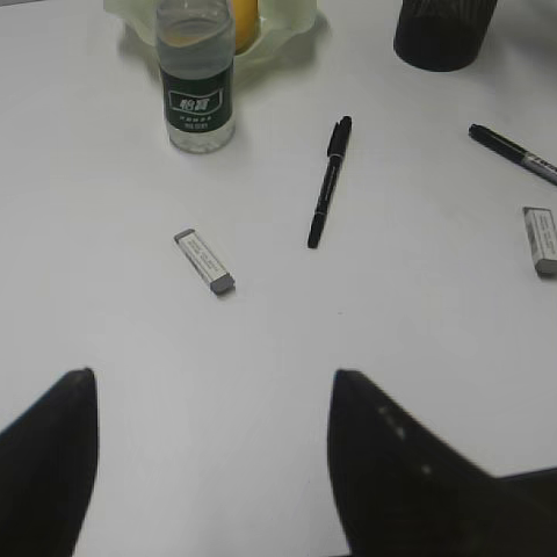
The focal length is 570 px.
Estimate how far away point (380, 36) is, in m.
0.570
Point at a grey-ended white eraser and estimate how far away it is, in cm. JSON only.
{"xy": [212, 272], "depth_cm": 39.9}
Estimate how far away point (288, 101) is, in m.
0.520
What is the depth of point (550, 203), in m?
0.432
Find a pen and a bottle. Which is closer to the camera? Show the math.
Pen: pixel (339, 142), depth ≈ 47.1 cm
Bottle: pixel (194, 28), depth ≈ 40.5 cm
Depths: 40.5 < 47.1
Closer to the camera: bottle
